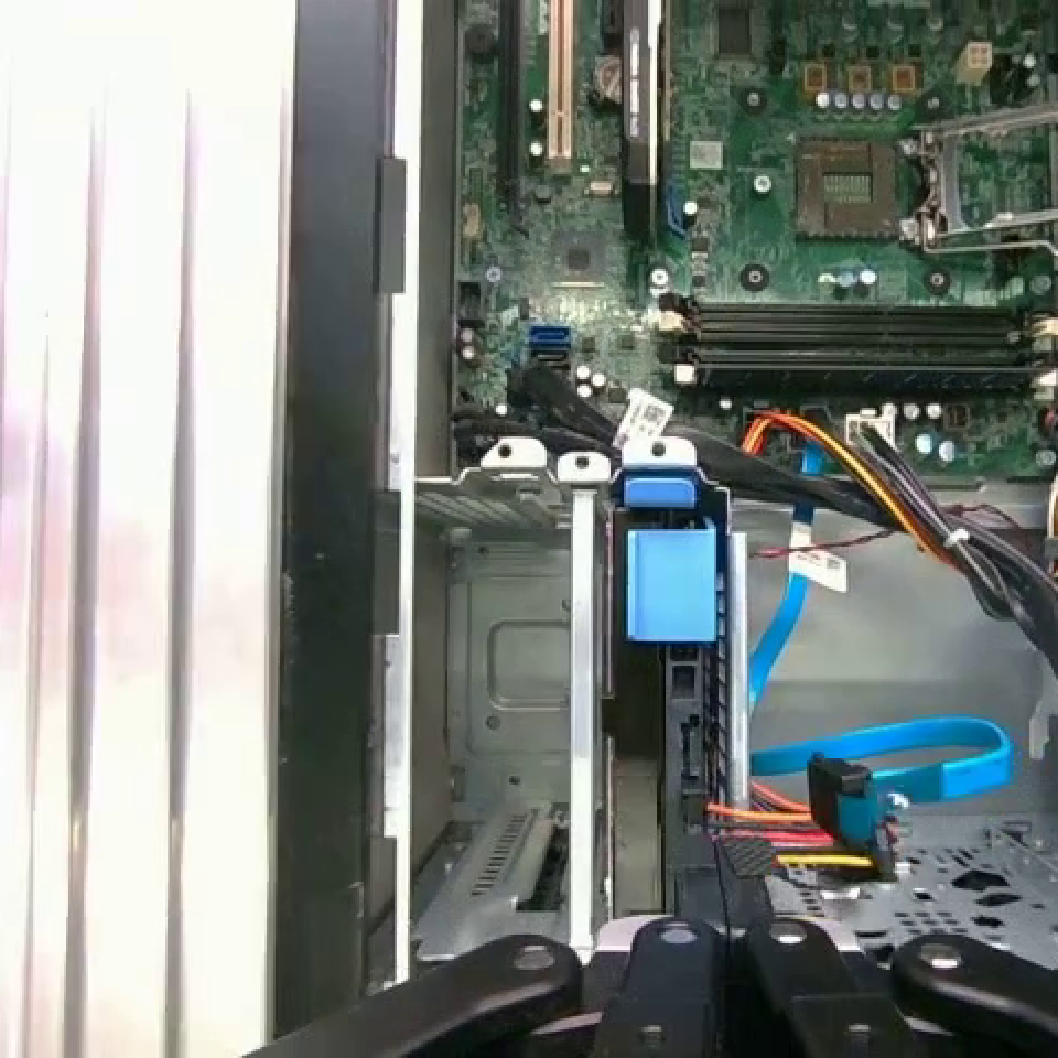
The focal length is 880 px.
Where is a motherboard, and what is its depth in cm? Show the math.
Position in the image: (717, 192)
Edges: (458, 233), (1042, 239)
Span in pixels = sqrt((1042 - 458)^2 + (239 - 233)^2) = 584 px
Physical span: about 23.4 cm
Depth = focal length * physical span / span in pixels = 880 * 23.4 / 584 = 35.3 cm
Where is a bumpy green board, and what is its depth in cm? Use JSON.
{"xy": [560, 263], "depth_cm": 35.0}
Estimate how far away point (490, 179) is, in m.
0.351
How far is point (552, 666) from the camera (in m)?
0.357
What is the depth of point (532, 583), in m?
0.358
